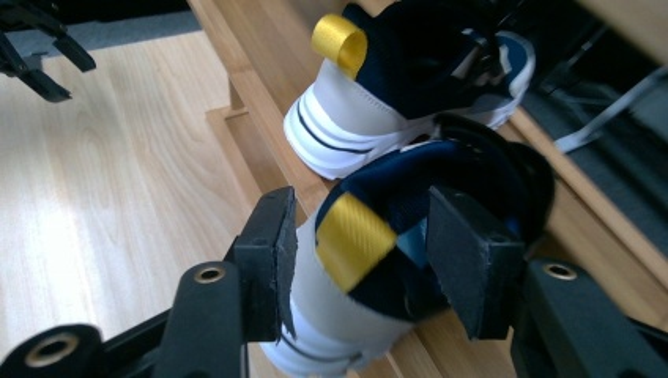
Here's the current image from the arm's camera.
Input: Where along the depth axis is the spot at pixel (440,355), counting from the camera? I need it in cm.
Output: 19.5 centimetres
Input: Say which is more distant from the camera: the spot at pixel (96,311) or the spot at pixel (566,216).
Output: The spot at pixel (96,311)
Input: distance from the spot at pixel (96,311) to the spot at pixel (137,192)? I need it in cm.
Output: 13.8 centimetres
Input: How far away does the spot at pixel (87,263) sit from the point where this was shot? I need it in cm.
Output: 36.5 centimetres
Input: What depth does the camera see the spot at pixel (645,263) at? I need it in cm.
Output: 24.6 centimetres
